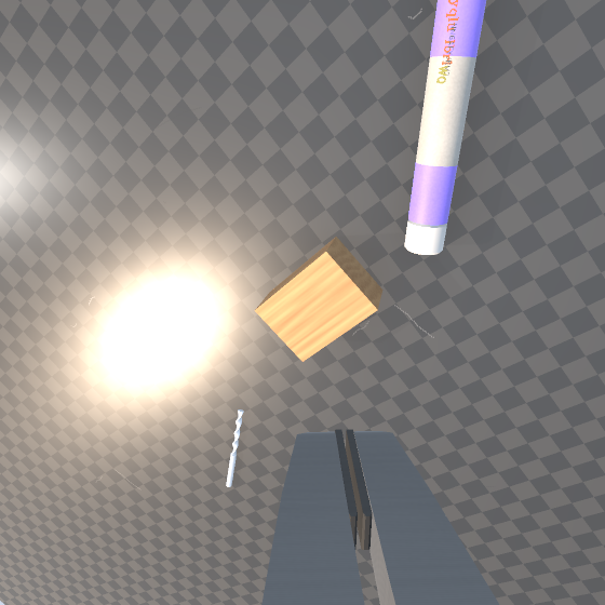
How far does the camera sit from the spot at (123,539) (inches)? 12.9 inches
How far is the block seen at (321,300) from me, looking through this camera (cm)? 17.9 centimetres
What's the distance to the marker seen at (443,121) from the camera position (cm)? 14.7 centimetres
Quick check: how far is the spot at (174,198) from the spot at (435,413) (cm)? 15.9 centimetres
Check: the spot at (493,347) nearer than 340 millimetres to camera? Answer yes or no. Yes
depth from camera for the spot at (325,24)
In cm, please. 15.7 centimetres
